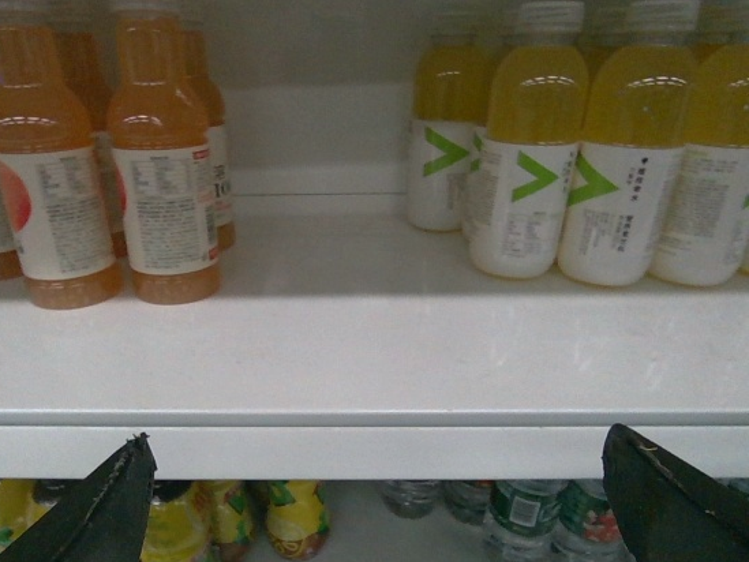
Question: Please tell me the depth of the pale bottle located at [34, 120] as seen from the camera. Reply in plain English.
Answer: 33.2 cm, roughly.

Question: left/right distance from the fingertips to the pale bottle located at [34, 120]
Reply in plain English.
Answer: 18.2 cm left or so.

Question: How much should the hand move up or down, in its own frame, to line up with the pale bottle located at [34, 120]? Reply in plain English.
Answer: Looks like 1.6 cm up.

